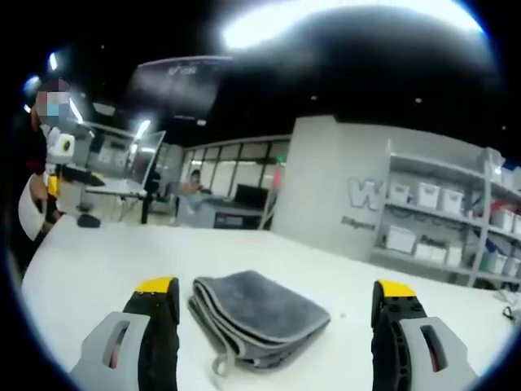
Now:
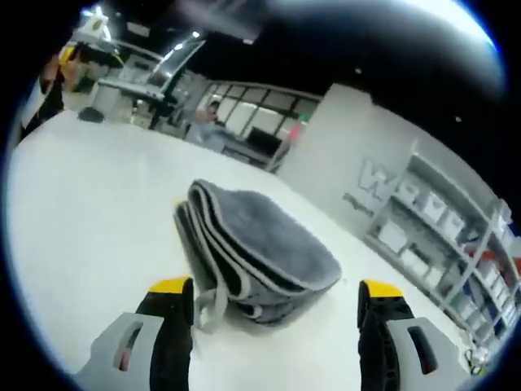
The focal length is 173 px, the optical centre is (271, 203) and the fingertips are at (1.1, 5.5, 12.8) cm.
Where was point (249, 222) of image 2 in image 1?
[242, 300]
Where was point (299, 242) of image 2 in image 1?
[286, 304]
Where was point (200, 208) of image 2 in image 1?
[204, 300]
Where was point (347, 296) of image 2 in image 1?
[344, 327]
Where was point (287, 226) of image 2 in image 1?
[274, 293]
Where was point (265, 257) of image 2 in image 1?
[255, 327]
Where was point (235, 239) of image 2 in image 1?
[232, 320]
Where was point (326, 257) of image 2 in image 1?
[312, 309]
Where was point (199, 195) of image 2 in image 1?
[200, 290]
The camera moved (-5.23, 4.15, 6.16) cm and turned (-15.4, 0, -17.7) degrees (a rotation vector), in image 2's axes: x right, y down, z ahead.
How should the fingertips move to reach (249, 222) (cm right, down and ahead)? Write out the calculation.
In image 1: (242, 300)
Lens distortion: too large to triangulate
Depth by eye ≈ 17.9 cm
Right of the camera = (x - centre x) × depth / focal length = (249 - 271) × 17.9 / 173 = -2.3 cm
Down from the camera = (y - centre y) × depth / focal length = (222 - 203) × 17.9 / 173 = 2.0 cm
From the fingertips = (right, down, depth) - fingertips = (-2.3, 2.0, 17.9) - (1.1, 5.5, 12.8) = (-3.4, -3.5, 5.1) cm
If I closed now, would that point be between the fingertips? no
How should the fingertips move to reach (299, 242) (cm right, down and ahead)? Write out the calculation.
In image 1: (286, 304)
Lens distortion: too large to triangulate
Depth by eye ≈ 19.6 cm
Right of the camera ≈ 3.3 cm
Down from the camera ≈ 4.6 cm
From the fingertips = (right, down, depth) - fingertips = (3.3, 4.6, 19.6) - (1.1, 5.5, 12.8) = (2.2, -0.9, 6.8) cm
If I closed now, would that point be between the fingertips? no
